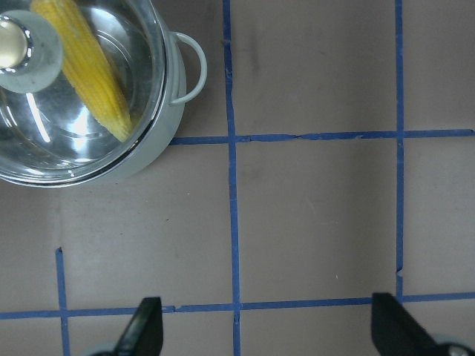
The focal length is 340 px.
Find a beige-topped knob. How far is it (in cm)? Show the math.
Pixel: (13, 44)
Opposite edges: (14, 22), (14, 67)
Apparent span = 67 - 22 = 45 px
True span ≈ 3.6 cm
Depth = focal length * true span / apparent span = 340 * 3.6 / 45 = 27.2 cm
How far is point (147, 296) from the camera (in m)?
0.49
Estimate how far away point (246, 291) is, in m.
0.49
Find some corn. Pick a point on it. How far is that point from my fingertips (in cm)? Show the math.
Where the fingertips would meet: pixel (265, 304), depth ≈ 16.0 cm
Corn: pixel (86, 67), depth ≈ 37.5 cm
Forward = object depth - fingertip depth = 37.5 - 16.0 = 21.5 cm
Right of the fingertips ≈ -18.1 cm
Down from the fingertips ≈ -17.9 cm
Straight-line distance = sqrt(forward^2 + right^2 + down^2) = sqrt(21.5^2 + (-18.1)^2 + (-17.9)^2) = 33.3 cm
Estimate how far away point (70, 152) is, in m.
0.42
